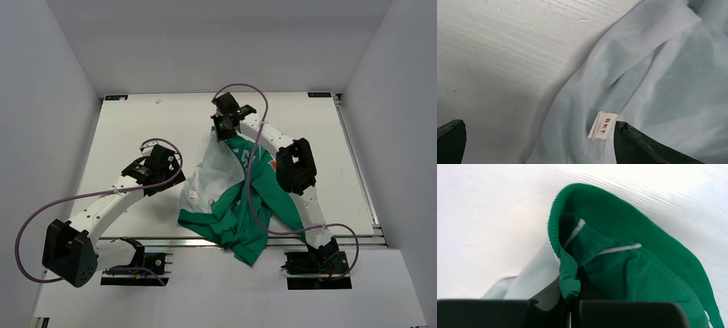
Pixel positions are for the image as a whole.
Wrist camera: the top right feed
Looking down the gripper's axis, how far ahead of the tips is the small white label at x=602, y=125? (Unit: cm) Round it. Reply in plain English. 5 centimetres along the approach axis.
If the gripper were to line up with the small white label at x=602, y=125, would it shift left or right? Reply in plain English. Right!
